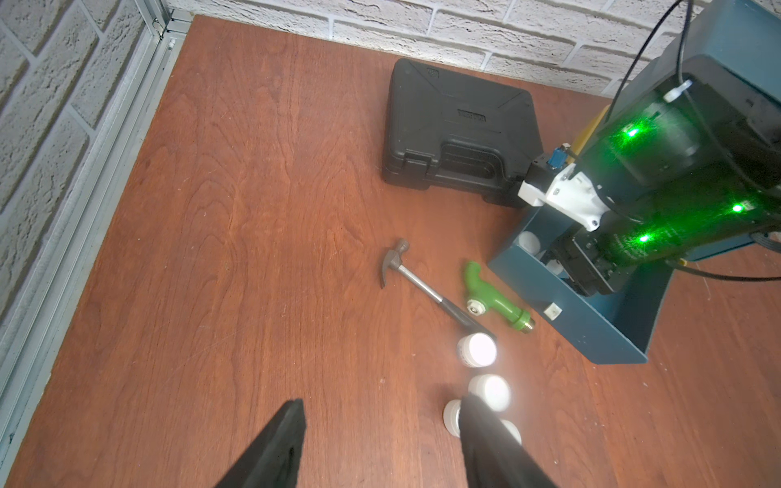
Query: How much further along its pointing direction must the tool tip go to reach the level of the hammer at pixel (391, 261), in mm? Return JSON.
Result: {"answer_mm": 238}
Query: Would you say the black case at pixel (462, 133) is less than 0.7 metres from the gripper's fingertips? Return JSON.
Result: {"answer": true}
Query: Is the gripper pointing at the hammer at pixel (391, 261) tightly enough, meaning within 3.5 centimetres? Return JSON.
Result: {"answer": false}
